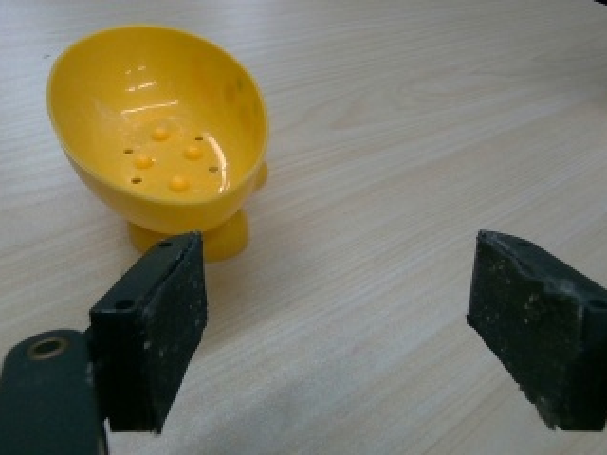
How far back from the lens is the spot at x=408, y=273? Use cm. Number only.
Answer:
18.4
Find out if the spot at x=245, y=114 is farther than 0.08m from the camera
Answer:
Yep.
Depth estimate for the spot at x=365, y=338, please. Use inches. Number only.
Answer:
6.2
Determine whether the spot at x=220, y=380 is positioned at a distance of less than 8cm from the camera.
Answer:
Nope.
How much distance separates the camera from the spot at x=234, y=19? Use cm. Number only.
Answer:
35.2
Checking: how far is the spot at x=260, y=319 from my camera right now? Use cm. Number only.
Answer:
15.7
